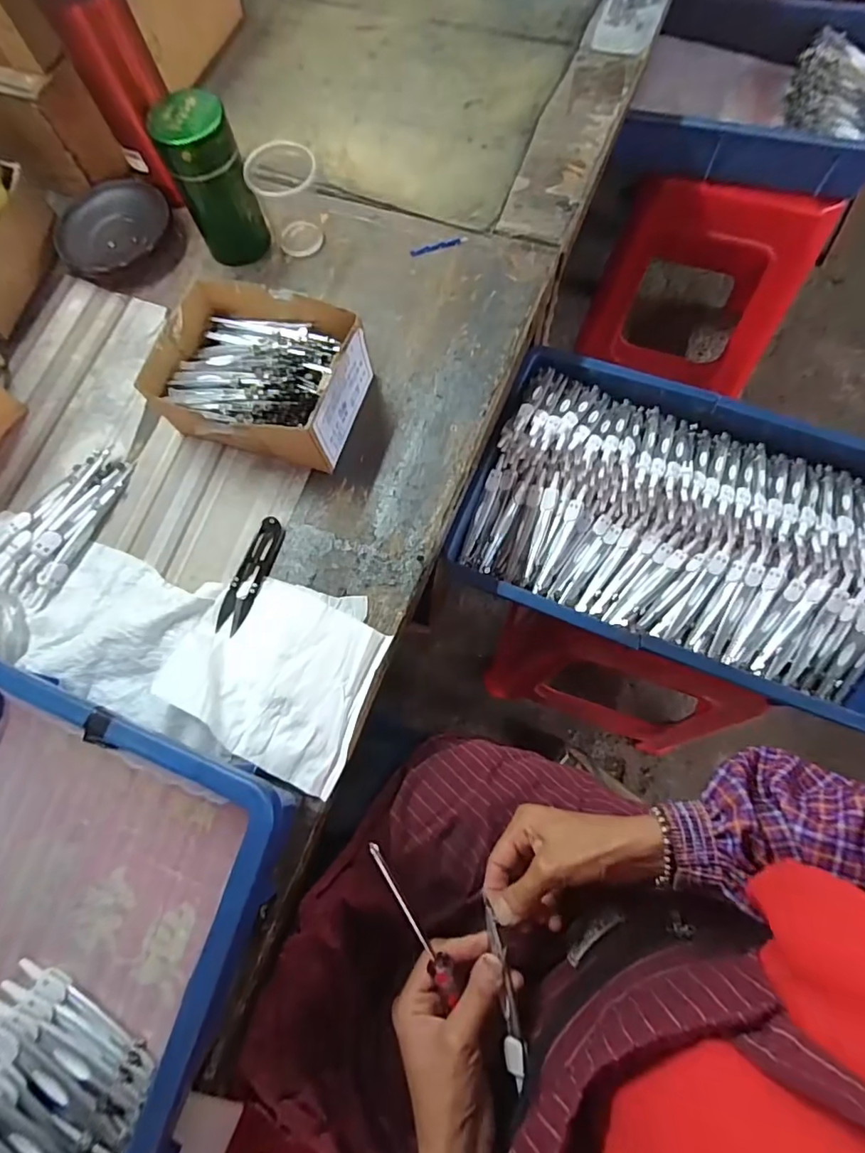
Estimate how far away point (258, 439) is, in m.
0.416
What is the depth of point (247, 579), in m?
0.427
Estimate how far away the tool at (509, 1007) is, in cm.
35.3
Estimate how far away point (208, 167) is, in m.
0.449
